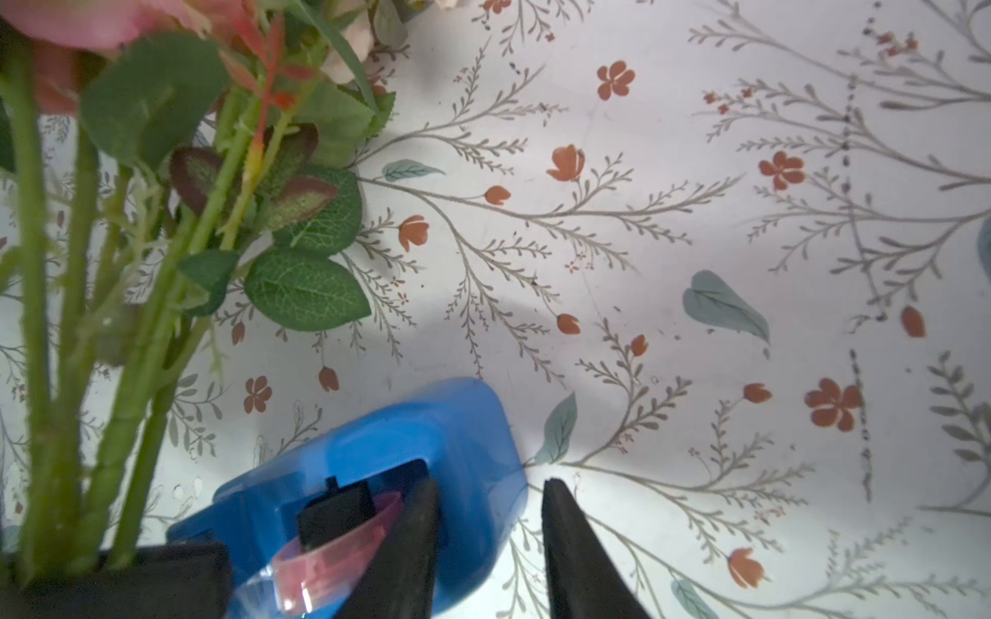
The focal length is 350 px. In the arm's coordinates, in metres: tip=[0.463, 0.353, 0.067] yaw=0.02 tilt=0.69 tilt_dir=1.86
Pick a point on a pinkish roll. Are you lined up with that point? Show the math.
Pinkish roll: at (333, 557)
Where the gripper would land if lowered vertically: (497, 493)
Gap right in the picture ~ -0.034 m
Gap up in the picture ~ -0.008 m
Picture right, in the arm's axes = (cos(yaw), sin(yaw)) = (cos(0.02), sin(0.02)) = (1.000, 0.020)
Picture up, in the arm's axes = (-sin(yaw), cos(yaw)) = (-0.020, 1.000)
Move = gap right * picture right + gap up * picture up = -0.034 * (1.000, 0.020) + (-0.008) * (-0.020, 1.000) = (-0.034, -0.009) m
New position = tip + move = (0.463, 0.353) + (-0.034, -0.009) = (0.429, 0.344) m
Distance to move = sqrt((-0.034)**2 + (-0.009)**2) = 0.035 m
Lined up (within 0.02 m)? 0.035 >= 0.02, so no
